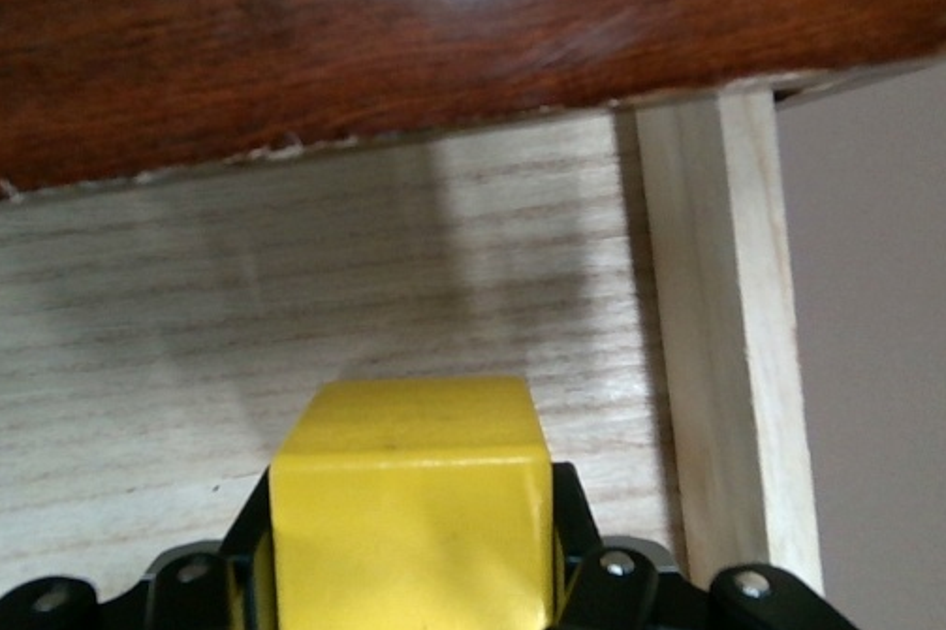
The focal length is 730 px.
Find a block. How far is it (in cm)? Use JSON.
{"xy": [412, 484], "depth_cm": 12.7}
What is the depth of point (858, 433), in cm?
30.0
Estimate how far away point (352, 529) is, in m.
0.13
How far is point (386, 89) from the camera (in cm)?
8.7
